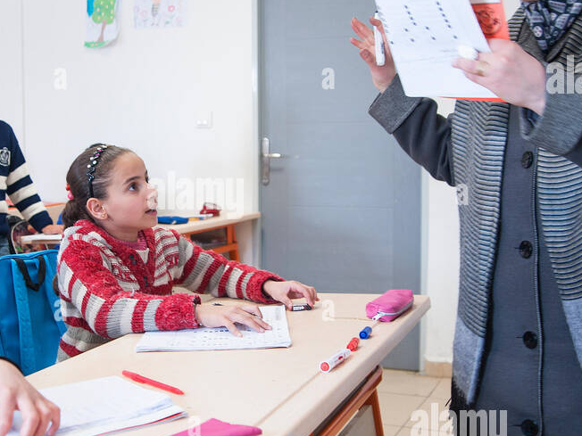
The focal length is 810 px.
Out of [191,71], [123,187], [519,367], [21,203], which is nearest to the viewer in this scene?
[519,367]

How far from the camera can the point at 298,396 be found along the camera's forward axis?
1.21 metres

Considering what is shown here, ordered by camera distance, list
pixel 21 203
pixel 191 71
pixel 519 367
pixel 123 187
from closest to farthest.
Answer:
pixel 519 367
pixel 123 187
pixel 21 203
pixel 191 71

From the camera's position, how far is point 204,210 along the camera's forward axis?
4275 millimetres

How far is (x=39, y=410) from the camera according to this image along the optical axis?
3.27 feet

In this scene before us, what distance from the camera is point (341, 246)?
433 centimetres

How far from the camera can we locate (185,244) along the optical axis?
2.12 m

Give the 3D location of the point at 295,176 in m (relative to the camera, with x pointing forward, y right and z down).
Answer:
(4.39, 0.02, -0.22)

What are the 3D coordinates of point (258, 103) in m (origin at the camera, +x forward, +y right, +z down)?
(4.38, -0.18, -0.61)

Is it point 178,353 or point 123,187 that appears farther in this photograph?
point 123,187

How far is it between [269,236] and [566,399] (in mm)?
3138

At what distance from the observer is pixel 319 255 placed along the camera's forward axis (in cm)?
438

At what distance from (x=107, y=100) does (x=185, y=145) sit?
23.0 inches

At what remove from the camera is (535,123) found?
52.2 inches

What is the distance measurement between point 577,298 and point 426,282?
9.42 feet

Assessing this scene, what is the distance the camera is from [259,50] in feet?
14.3

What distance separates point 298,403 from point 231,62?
3445 mm

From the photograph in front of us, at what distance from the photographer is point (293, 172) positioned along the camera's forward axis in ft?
14.4

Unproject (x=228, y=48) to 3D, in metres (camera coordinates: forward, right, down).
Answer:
(4.42, -0.35, -0.92)

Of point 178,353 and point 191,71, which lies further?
point 191,71

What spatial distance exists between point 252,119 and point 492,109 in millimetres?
3016

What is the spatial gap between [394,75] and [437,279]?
2.62 metres

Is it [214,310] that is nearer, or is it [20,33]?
[214,310]
